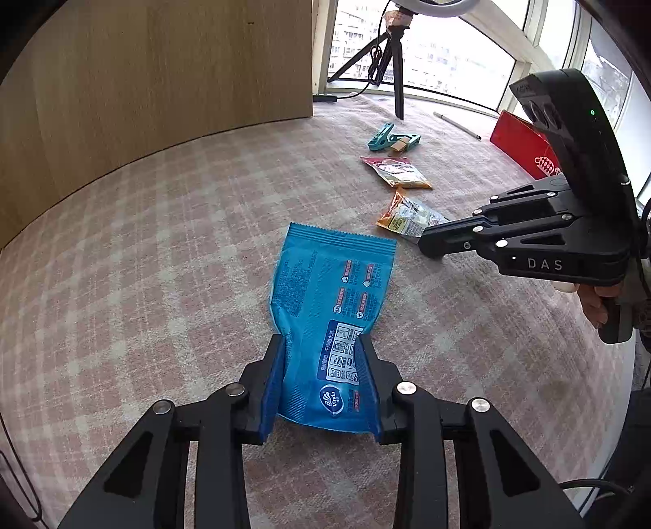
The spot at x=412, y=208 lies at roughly 20.0 centimetres from the camera.
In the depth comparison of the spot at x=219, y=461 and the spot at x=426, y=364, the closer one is the spot at x=219, y=461.
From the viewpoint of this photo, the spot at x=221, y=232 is 16.9 centimetres away.
